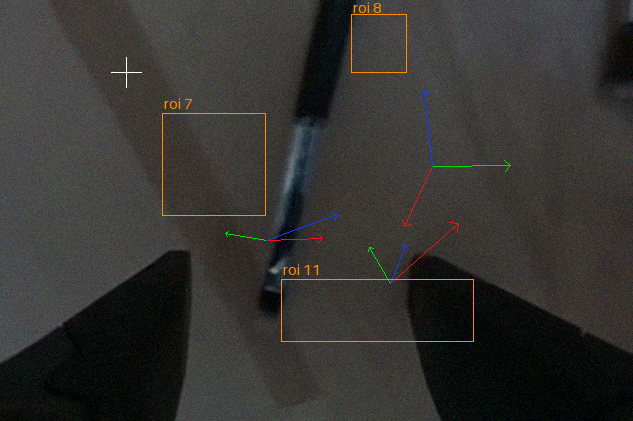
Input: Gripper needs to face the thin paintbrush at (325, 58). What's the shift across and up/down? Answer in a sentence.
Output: To center the thin paintbrush at (325, 58) on the tool axis, the gripper moves 0.1 inches right and 1.5 inches up.
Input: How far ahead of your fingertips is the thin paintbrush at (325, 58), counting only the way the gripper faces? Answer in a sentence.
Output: Looking down the gripper's axis, the fingertips are behind the thin paintbrush at (325, 58) by 0.4 inches.
